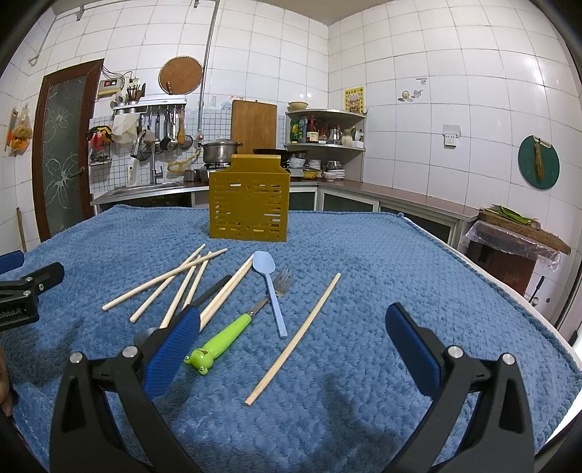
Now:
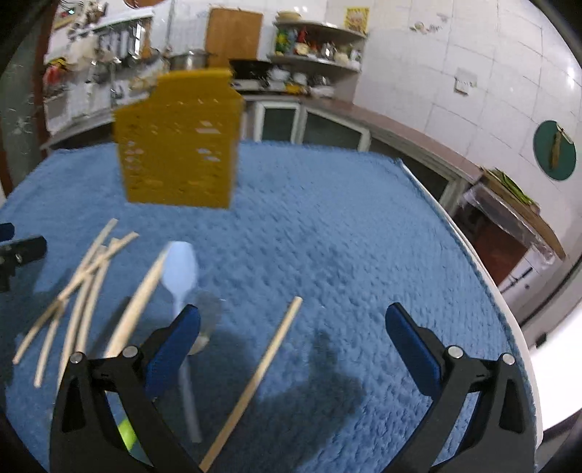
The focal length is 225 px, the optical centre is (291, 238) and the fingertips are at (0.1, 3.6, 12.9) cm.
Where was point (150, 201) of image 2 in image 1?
[228, 236]
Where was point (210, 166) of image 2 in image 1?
[273, 214]
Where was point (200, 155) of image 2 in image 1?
[267, 206]
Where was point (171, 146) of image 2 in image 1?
[247, 200]
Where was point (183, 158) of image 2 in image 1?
[255, 208]
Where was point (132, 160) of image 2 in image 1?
[218, 208]
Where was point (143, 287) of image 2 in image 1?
[238, 271]
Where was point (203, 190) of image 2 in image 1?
[268, 230]
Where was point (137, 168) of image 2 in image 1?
[222, 213]
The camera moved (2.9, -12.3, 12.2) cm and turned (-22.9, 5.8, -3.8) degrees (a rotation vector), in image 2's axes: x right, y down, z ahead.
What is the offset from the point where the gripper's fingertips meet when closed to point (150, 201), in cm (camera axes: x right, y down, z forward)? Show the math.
Same point in image 1: (228, 236)
Lens distortion: too large to triangulate
Depth by eye ≈ 24.8 cm
Right of the camera ≈ -18.4 cm
Down from the camera ≈ -4.9 cm
From the fingertips = (right, down, depth) - fingertips = (-18.4, -4.9, 24.8) - (0.1, 3.6, 12.9) = (-18.5, -8.5, 11.9) cm
Is that point where the fingertips would close? no
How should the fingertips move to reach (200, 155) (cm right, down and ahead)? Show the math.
Same point in image 1: (267, 206)
Lens distortion: too large to triangulate
Depth by eye ≈ 21.8 cm
Right of the camera ≈ -9.9 cm
Down from the camera ≈ -9.1 cm
From the fingertips = (right, down, depth) - fingertips = (-9.9, -9.1, 21.8) - (0.1, 3.6, 12.9) = (-10.0, -12.7, 8.9) cm
Is that point where the fingertips would close? no
